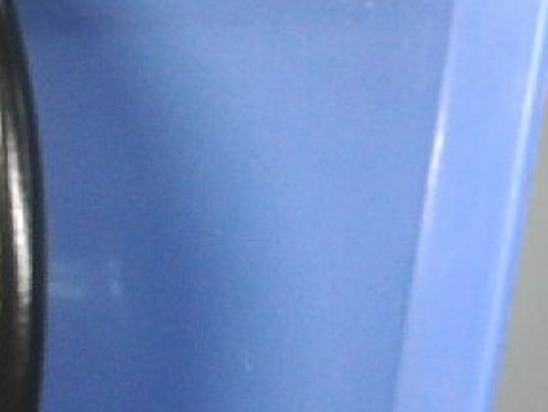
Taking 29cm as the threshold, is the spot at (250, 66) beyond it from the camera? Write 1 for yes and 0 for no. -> 0
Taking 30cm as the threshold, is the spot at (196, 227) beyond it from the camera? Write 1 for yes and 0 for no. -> 0
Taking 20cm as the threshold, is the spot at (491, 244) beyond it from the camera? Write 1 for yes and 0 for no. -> 0
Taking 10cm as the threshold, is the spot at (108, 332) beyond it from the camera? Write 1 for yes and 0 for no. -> 1
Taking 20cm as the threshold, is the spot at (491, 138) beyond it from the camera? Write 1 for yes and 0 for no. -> 0
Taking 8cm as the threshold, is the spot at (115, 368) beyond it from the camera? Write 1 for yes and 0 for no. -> 1
